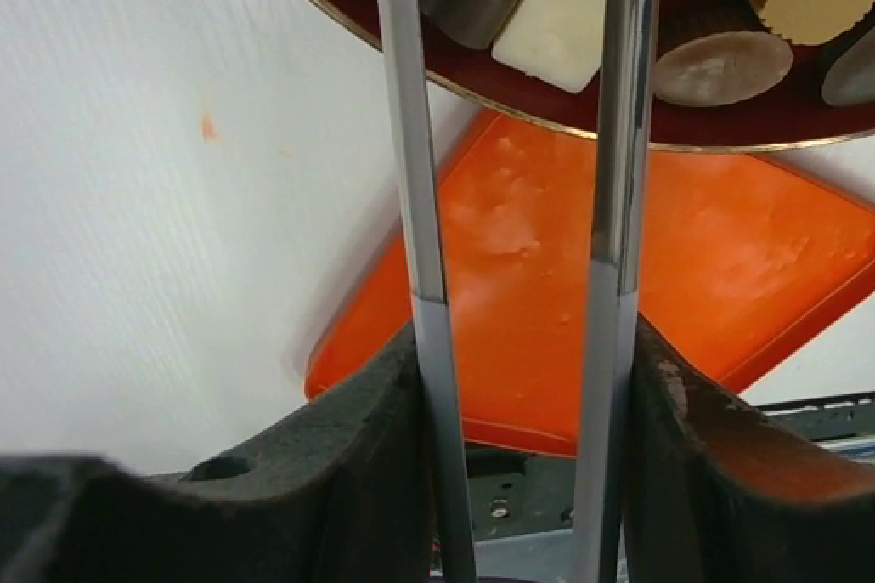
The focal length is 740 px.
Where should a robot be, left or right of the orange lid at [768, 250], to push it away from the side edge of the picture it's nearest? Answer in JSON.

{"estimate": "right"}

Would someone who claims the orange lid lies left of the image centre be mistaken? Answer in JSON.

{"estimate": "yes"}

